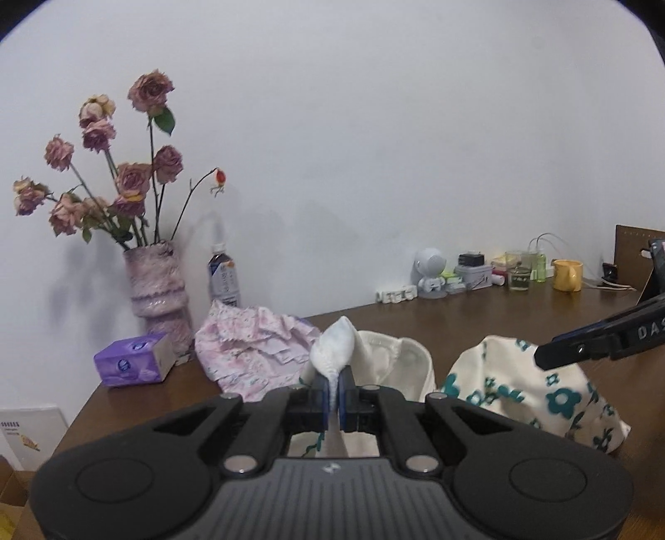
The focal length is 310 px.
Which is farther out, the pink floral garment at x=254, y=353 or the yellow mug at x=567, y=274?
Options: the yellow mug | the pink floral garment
the yellow mug
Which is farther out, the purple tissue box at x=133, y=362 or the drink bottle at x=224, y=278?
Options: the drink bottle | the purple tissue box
the drink bottle
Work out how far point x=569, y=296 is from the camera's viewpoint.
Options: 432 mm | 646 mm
646 mm
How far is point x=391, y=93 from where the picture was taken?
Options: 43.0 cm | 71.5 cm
71.5 cm
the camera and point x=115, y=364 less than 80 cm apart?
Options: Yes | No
Yes
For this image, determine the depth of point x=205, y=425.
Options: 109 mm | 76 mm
76 mm
